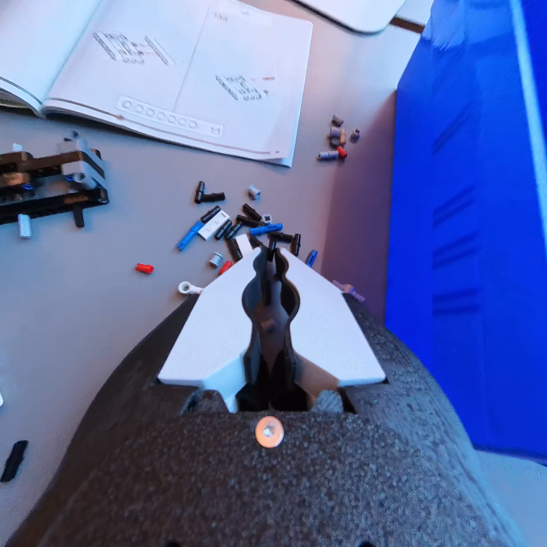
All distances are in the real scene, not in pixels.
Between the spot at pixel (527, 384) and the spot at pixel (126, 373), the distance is 11.0 centimetres.
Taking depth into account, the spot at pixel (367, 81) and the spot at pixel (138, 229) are 24.7 centimetres apart.
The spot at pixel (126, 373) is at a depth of 6.6 centimetres.
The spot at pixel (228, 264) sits 15.4 centimetres from the camera.
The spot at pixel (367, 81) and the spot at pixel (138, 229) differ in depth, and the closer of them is the spot at pixel (138, 229).
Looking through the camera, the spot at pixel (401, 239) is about 15.5 centimetres away.
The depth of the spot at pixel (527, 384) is 6.1 centimetres.
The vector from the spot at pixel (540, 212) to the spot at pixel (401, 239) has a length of 8.9 centimetres.
